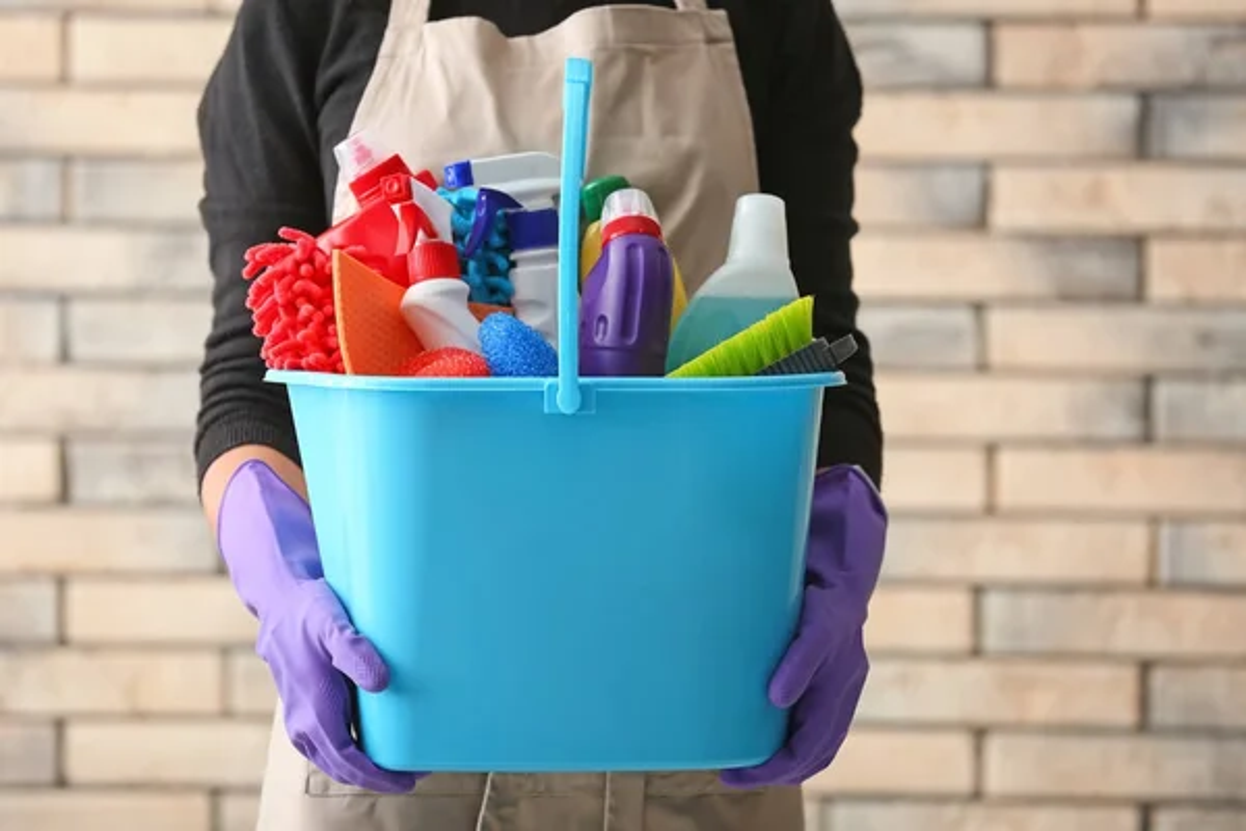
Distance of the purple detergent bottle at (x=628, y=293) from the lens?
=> About 1.38 m
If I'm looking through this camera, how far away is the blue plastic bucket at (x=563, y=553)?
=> About 1.35 m
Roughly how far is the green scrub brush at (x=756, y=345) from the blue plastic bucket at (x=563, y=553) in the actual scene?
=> About 0.17 m
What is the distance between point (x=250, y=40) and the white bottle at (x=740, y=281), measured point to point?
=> About 0.50 m
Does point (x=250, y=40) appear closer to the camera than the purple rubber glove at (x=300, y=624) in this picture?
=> No
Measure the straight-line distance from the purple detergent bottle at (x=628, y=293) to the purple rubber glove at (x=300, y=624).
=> About 0.30 m
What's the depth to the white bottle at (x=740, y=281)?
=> About 1.45 m
